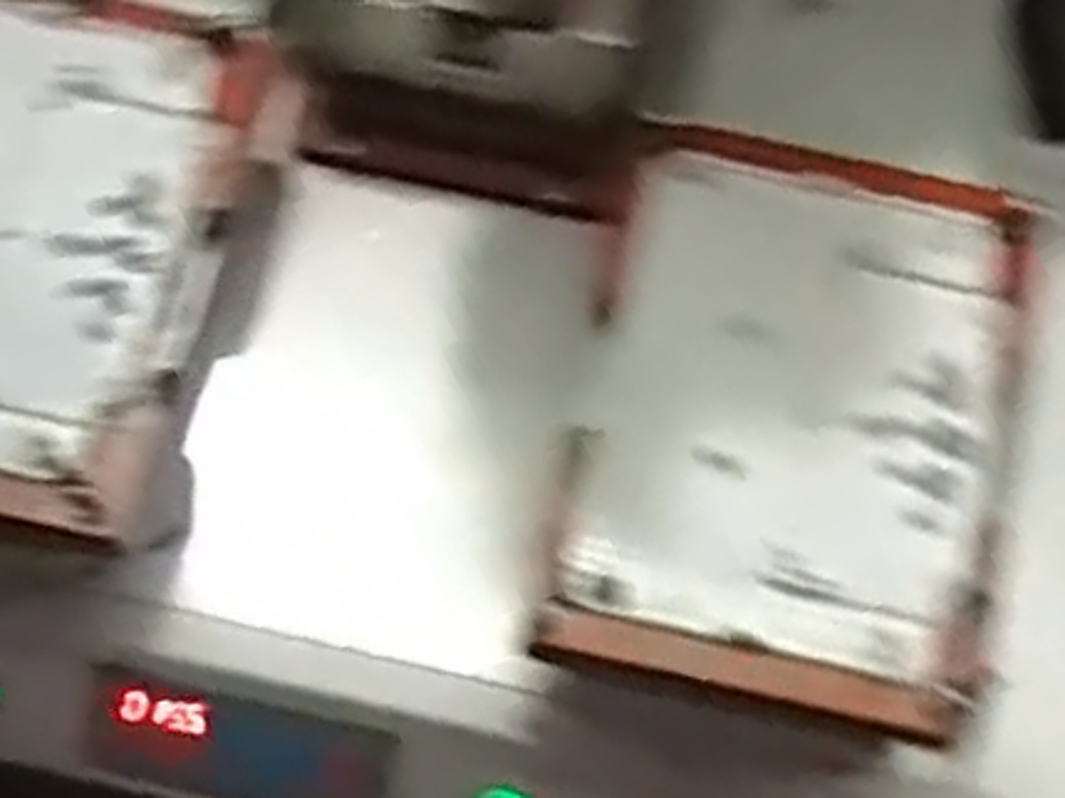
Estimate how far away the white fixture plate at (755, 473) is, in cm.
62.2
